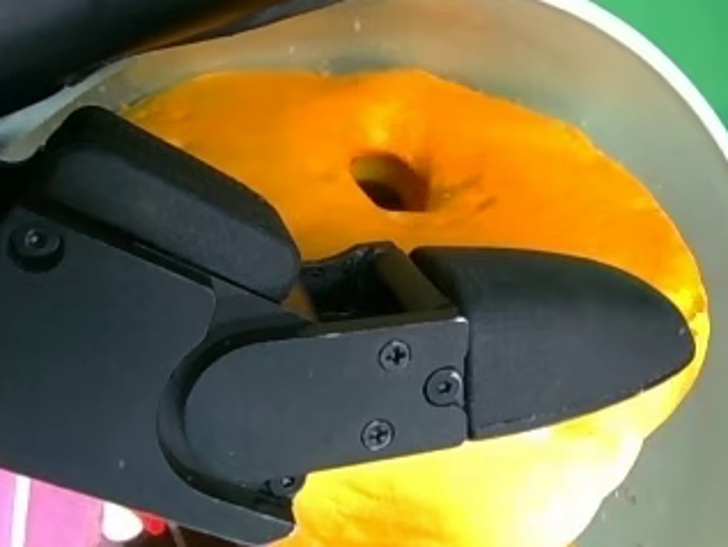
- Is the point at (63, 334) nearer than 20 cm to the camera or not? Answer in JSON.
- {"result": true}
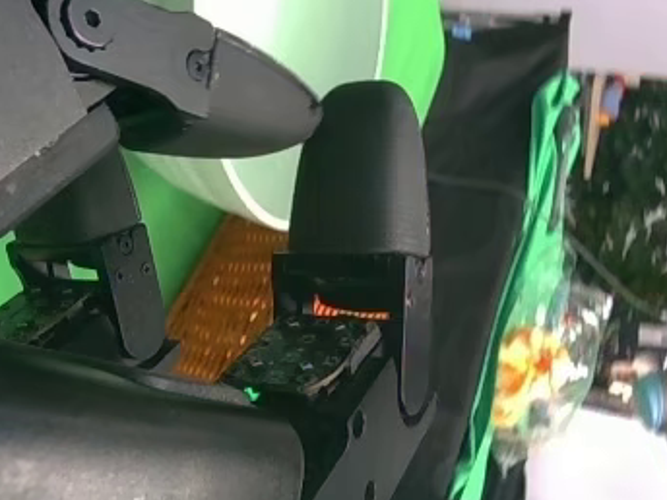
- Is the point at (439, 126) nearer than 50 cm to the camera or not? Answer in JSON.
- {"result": false}
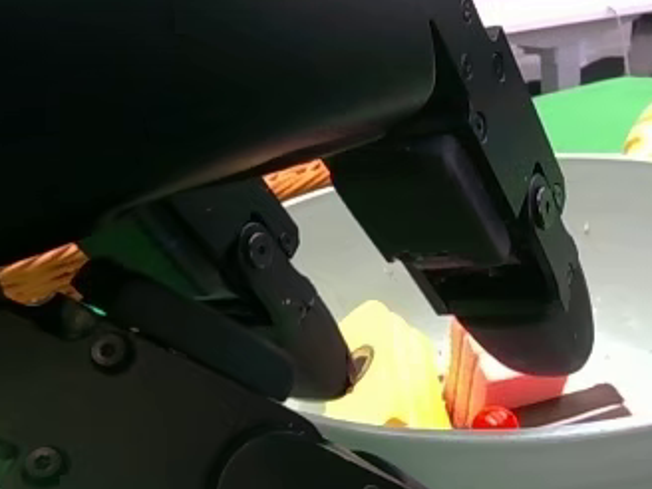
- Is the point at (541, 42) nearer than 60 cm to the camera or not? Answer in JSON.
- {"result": false}
